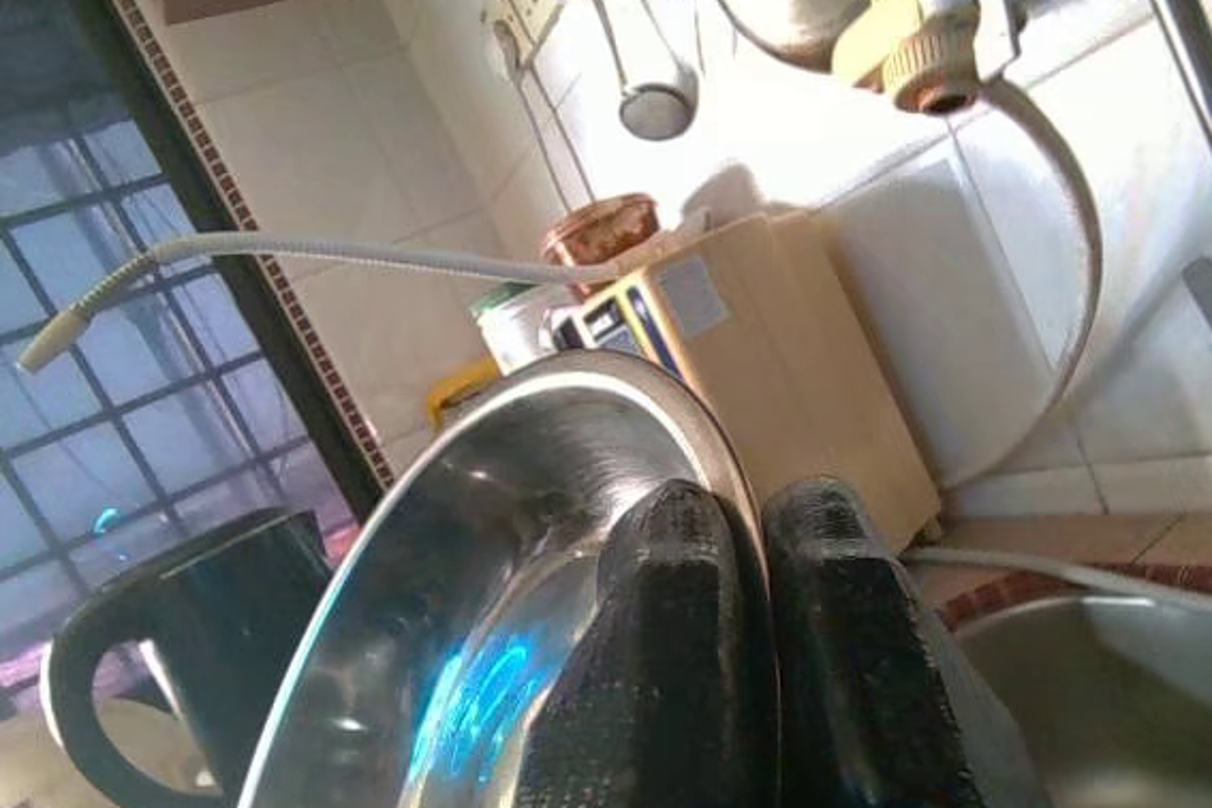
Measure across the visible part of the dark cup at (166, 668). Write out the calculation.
Physical span ≈ 20.3 cm
Edges: (112, 800), (226, 523)
Apparent span = √((226 − 112)² + (800 − 523)²) = 300 px
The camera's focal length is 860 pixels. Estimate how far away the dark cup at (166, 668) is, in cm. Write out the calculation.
Depth = focal length × physical span / apparent span = 860 × 20.3 / 300 = 58.2 cm
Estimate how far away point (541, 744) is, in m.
0.063
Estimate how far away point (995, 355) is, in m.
0.578
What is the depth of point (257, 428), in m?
1.124
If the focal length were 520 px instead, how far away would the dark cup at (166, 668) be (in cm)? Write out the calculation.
Depth = focal length × physical span / apparent span = 520 × 20.3 / 300 = 35.2 cm
